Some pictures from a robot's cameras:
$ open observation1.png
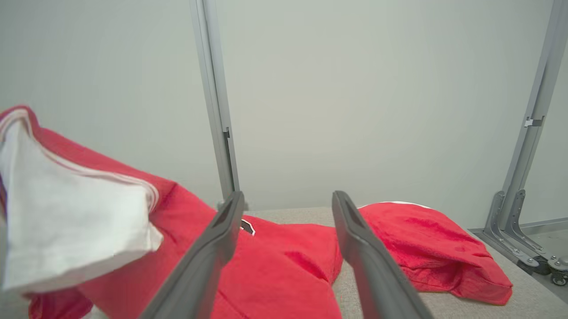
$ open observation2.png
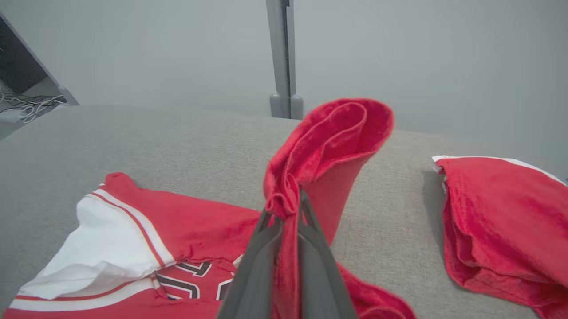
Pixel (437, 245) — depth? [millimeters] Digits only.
221

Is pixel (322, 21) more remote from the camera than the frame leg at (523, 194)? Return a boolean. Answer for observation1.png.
False

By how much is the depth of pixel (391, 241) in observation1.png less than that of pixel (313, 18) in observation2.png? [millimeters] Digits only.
258

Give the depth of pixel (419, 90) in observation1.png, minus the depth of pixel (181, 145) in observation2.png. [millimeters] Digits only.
315

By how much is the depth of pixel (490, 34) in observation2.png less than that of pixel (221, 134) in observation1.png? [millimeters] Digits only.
277

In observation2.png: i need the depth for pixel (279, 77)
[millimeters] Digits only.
664

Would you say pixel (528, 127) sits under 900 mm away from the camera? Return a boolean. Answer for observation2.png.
True

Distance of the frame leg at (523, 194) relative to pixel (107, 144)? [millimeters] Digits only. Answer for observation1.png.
1475

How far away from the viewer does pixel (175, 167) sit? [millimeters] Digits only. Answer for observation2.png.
317

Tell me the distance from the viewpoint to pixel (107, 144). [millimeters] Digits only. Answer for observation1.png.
715

